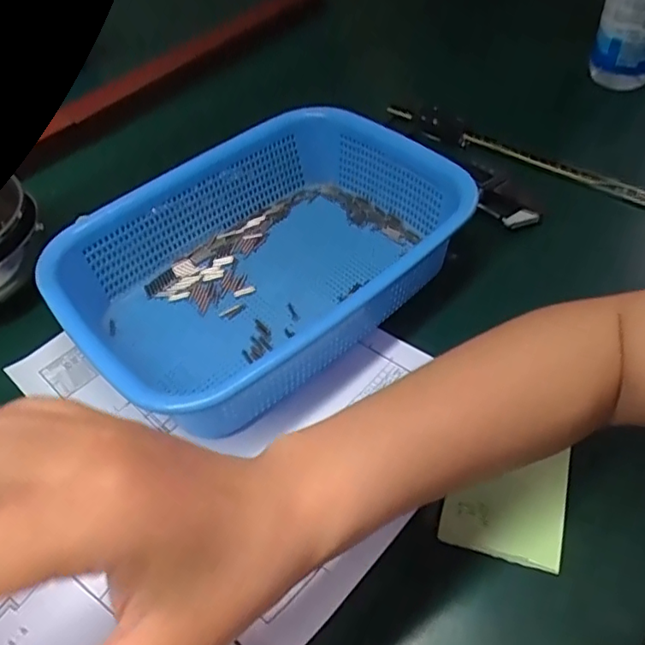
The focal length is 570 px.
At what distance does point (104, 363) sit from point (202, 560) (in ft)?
0.664

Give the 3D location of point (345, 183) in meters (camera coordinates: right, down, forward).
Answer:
(0.020, -0.123, 0.507)

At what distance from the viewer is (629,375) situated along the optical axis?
0.256m

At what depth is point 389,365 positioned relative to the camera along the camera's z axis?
401mm

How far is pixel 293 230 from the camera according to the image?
1.595ft

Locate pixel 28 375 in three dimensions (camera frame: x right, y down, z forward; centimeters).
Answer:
(-21.6, 3.9, 42.1)

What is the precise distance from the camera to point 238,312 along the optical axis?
1.426ft

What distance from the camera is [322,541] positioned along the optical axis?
0.195m

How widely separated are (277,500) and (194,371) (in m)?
0.229

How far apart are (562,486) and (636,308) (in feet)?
0.366

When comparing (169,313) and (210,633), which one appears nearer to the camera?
(210,633)

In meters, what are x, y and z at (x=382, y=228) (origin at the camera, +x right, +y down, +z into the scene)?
(0.051, -0.079, 0.484)

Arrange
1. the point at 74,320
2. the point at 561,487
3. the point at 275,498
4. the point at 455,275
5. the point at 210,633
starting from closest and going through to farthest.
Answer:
the point at 210,633 < the point at 275,498 < the point at 561,487 < the point at 74,320 < the point at 455,275

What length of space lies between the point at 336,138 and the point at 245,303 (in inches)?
6.43

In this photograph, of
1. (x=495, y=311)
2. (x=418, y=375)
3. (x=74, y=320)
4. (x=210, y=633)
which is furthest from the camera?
(x=495, y=311)

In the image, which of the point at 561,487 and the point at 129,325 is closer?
the point at 561,487

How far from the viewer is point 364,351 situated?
41.4cm

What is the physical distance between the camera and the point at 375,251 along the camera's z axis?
46.8 centimetres

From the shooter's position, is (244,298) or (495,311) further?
(495,311)

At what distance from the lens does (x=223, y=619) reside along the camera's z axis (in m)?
0.169

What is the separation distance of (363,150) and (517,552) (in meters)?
0.320

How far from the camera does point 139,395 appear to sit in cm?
32.1

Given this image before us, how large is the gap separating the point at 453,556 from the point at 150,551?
218 mm
